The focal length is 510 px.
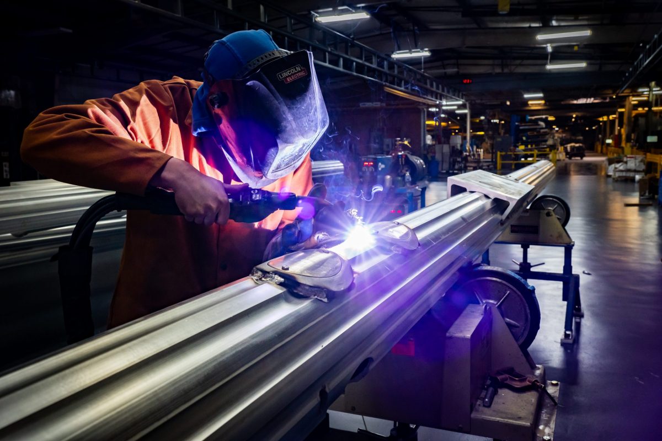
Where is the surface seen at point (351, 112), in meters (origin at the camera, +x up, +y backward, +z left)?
(3.09, -14.49, -0.58)

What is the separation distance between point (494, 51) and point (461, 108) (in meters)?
9.41

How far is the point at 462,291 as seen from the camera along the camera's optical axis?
217cm

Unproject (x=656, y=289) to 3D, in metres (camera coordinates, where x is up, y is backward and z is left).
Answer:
(-0.61, -4.46, -2.87)

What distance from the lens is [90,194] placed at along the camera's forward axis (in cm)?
278

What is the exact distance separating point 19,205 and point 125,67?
951cm

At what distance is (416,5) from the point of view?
1092 centimetres

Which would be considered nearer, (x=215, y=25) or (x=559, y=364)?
(x=559, y=364)

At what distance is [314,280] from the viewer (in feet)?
2.88

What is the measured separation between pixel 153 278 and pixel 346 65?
11720 mm

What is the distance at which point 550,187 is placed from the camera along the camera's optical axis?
13133 mm

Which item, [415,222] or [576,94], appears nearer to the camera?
[415,222]

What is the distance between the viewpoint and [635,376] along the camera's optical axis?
292 cm

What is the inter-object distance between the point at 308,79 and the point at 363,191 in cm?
677

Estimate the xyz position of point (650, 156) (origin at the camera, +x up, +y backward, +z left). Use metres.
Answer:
(1.51, -11.87, -7.50)

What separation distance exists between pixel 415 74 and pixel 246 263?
552 inches

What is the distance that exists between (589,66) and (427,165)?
719 cm

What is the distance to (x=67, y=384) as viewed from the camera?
55 cm

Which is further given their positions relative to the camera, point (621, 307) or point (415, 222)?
point (621, 307)

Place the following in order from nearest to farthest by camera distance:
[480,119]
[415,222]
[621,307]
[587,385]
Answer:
[415,222] < [587,385] < [621,307] < [480,119]

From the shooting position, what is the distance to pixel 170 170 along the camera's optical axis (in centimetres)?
104

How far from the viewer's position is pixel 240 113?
4.10 feet

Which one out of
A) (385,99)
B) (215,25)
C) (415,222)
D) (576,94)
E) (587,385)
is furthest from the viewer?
(576,94)
